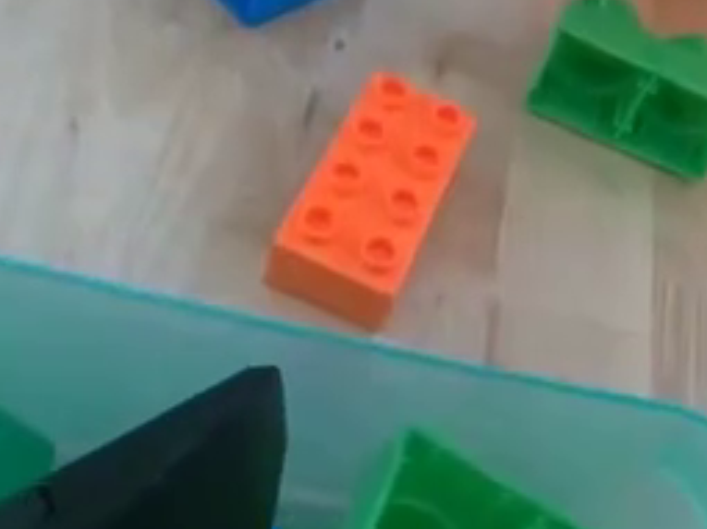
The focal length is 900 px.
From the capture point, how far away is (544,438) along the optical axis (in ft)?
0.551

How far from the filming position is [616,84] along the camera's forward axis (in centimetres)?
26.0

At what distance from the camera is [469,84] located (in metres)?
0.278

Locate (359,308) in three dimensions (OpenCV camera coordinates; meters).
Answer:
(0.002, 0.011, 0.223)

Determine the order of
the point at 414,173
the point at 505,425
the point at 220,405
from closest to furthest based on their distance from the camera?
the point at 220,405 → the point at 505,425 → the point at 414,173

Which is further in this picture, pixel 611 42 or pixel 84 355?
pixel 611 42

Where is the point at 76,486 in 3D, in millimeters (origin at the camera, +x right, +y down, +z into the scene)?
(-23, 18, 79)

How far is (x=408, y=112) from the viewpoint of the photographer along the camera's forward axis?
23.9 centimetres

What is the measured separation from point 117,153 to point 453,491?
0.129 m

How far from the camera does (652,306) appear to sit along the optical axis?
0.813ft

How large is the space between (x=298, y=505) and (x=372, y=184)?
3.11 inches

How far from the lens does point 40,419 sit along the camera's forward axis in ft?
0.651

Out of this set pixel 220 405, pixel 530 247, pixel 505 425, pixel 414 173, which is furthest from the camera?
pixel 530 247

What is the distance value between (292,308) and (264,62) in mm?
80

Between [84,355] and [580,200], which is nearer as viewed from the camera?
[84,355]

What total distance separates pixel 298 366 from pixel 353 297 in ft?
0.200

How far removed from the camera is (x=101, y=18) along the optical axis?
263mm

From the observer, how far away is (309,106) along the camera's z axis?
261 mm

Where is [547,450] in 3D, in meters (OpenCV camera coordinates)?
(0.038, 0.036, 0.172)

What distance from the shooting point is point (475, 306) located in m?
0.238

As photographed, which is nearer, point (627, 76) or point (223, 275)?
point (223, 275)

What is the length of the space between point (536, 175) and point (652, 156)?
4.1cm

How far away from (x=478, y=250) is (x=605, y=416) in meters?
0.095
